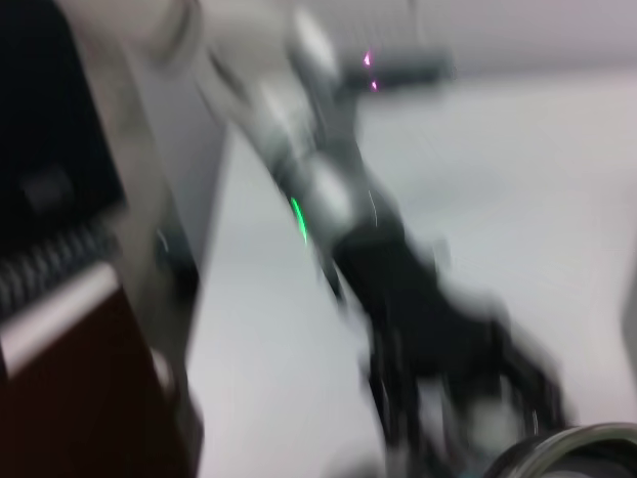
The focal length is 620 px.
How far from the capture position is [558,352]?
18.24 inches

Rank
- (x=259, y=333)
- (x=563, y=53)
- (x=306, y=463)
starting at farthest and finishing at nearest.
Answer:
(x=563, y=53), (x=259, y=333), (x=306, y=463)

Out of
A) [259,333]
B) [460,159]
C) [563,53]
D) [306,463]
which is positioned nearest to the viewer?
[306,463]

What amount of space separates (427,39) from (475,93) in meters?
0.125

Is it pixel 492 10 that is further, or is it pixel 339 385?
pixel 492 10

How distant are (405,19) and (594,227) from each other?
367mm

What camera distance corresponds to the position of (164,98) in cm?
90.1

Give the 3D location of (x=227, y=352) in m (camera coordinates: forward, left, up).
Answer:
(0.497, 0.072, -0.091)

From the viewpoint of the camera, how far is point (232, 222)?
602mm

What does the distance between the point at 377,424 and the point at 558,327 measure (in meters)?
0.162

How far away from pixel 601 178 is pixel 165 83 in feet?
1.928

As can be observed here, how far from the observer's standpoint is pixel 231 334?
0.509 m

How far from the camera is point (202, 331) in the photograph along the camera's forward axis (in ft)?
1.688

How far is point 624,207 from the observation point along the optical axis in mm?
557

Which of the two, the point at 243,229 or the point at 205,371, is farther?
the point at 243,229

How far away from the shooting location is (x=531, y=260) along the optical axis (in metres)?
0.527

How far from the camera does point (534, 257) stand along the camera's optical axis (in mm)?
529

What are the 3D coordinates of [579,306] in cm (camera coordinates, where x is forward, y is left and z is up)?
(49.0, -20.5, -5.3)

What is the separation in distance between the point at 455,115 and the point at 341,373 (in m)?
0.341

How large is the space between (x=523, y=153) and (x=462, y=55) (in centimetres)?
21.1

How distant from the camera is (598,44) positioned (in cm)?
76.1

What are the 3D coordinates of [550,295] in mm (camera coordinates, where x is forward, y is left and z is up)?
(500, -187, -45)

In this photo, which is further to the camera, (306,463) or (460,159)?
(460,159)
